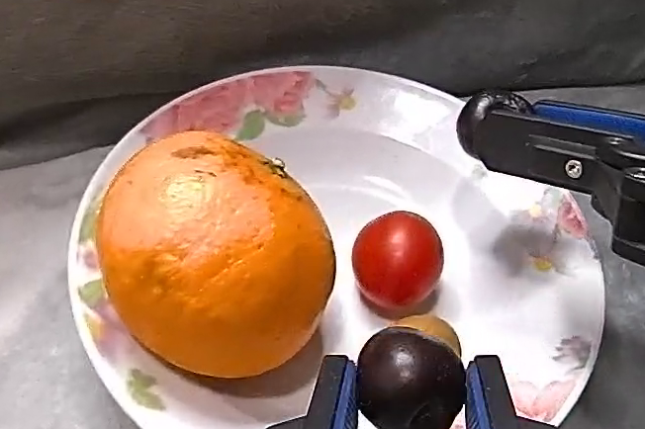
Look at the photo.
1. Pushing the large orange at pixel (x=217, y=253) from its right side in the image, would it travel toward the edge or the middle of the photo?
The edge.
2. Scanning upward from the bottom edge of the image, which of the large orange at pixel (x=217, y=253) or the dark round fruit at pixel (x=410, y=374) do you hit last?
The large orange.
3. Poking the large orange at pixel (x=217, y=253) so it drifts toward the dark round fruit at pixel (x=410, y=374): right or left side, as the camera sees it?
Left.
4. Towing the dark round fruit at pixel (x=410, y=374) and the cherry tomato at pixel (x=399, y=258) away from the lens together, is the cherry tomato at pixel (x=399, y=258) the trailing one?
No.
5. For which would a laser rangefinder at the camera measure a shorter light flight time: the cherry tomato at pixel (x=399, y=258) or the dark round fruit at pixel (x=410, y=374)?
The dark round fruit.
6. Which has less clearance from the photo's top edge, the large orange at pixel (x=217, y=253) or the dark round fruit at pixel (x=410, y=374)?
The large orange.
